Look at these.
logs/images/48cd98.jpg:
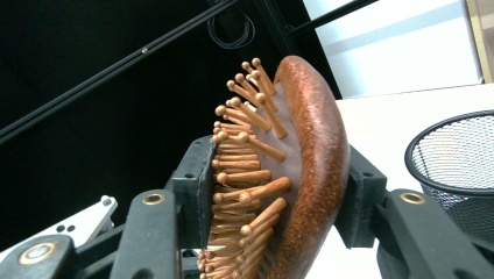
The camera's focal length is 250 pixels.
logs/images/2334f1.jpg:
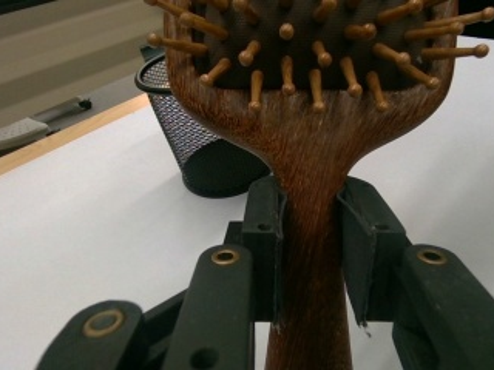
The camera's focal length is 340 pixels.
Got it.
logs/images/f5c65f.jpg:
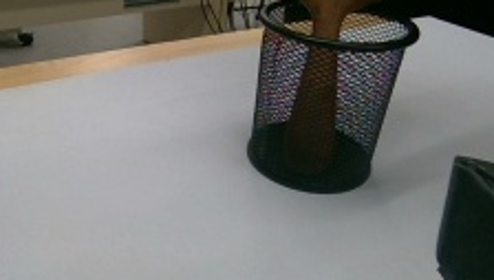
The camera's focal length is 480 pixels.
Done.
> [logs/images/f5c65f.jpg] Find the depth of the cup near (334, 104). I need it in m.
0.283
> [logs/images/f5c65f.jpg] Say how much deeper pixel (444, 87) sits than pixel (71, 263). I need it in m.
0.254
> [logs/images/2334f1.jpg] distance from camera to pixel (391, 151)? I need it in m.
0.280
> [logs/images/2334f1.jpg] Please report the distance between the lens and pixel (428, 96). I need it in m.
0.079
